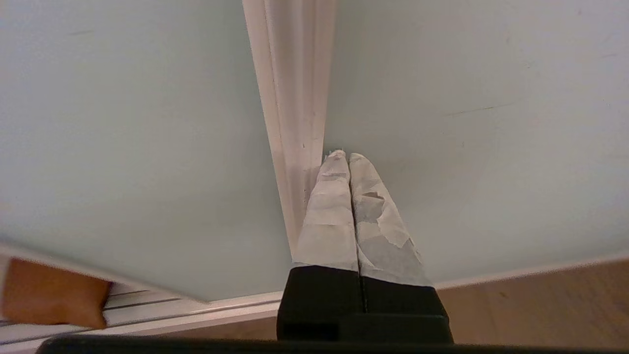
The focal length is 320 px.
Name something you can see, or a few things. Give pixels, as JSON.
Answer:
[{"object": "light edge strip", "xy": [295, 98]}, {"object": "pale green door panel", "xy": [467, 123]}]

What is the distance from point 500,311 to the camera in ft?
2.99

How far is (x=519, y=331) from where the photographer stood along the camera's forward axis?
2.906 feet

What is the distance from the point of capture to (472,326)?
884mm
